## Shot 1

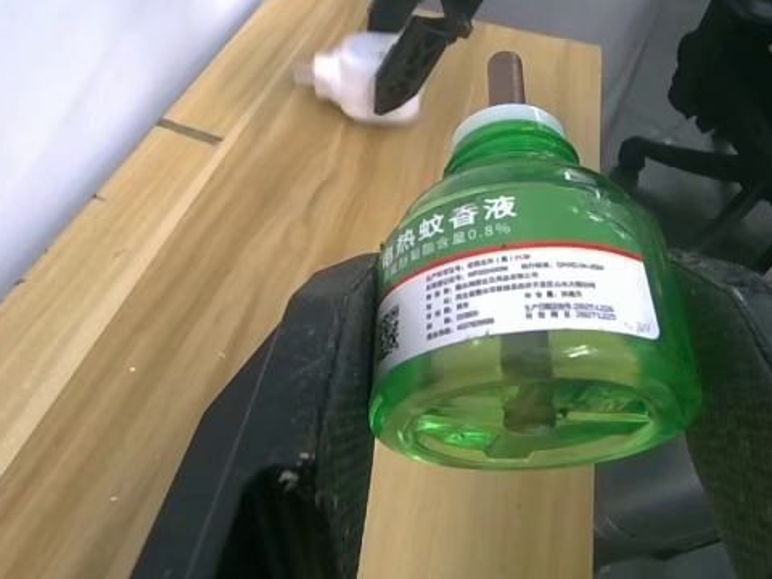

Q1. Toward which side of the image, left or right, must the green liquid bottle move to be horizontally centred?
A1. left

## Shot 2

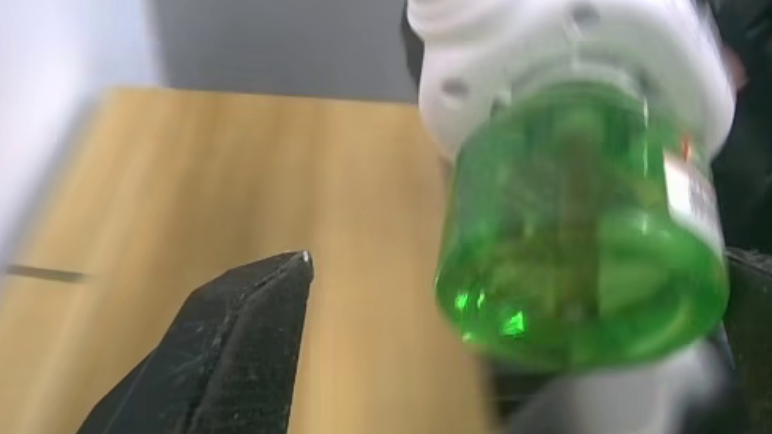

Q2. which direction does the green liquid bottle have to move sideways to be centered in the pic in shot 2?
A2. left

